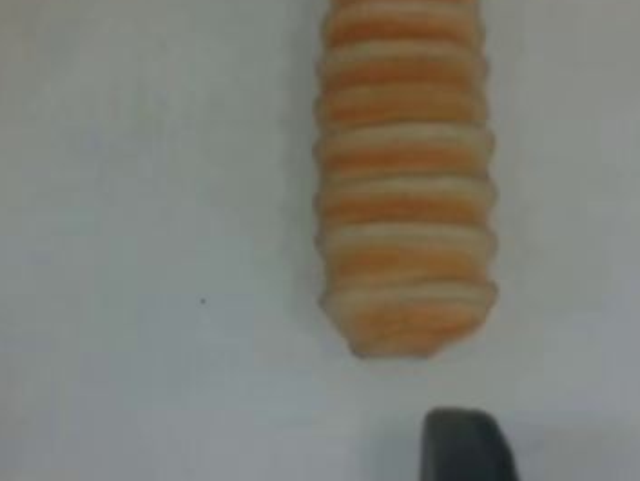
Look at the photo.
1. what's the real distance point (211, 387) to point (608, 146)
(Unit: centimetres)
17.3 centimetres
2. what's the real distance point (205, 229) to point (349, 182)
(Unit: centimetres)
6.4 centimetres
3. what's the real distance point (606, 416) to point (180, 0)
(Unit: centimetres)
22.3 centimetres
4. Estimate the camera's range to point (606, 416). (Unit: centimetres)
40.1 centimetres
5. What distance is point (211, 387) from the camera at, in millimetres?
401 millimetres
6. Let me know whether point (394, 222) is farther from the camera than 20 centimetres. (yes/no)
Yes
